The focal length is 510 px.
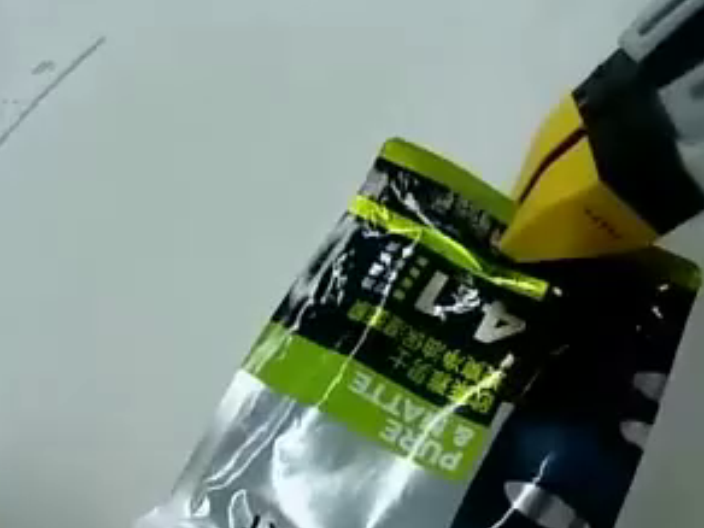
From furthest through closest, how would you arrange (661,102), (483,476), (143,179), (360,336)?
1. (143,179)
2. (360,336)
3. (483,476)
4. (661,102)

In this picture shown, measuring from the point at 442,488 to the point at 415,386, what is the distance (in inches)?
1.12

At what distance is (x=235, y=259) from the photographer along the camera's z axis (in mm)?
180

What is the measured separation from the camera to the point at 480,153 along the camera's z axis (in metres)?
0.197

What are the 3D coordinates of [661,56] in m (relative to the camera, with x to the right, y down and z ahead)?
(0.074, -0.058, 0.105)

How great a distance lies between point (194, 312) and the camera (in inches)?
6.71

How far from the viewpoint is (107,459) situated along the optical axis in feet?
0.478

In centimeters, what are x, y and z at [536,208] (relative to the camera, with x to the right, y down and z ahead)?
(4.7, -1.6, 12.6)

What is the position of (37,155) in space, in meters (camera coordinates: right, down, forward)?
(-0.174, -0.070, 0.240)

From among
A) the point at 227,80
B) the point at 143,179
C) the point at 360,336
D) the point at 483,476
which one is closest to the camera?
the point at 483,476

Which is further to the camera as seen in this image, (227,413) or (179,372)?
(179,372)

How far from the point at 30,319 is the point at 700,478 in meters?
0.254

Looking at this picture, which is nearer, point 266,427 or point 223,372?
point 266,427

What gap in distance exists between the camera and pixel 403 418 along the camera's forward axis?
130 mm

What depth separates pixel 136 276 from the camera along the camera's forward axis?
183 mm

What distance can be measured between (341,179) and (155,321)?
0.086 metres

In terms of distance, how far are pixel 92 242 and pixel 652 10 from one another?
215 mm

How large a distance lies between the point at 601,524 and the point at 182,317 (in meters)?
0.148

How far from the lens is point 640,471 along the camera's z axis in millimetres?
124

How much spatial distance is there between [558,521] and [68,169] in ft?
0.840

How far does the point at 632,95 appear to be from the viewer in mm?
105

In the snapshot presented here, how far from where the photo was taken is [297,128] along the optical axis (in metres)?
0.214

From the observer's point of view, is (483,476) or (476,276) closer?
(483,476)
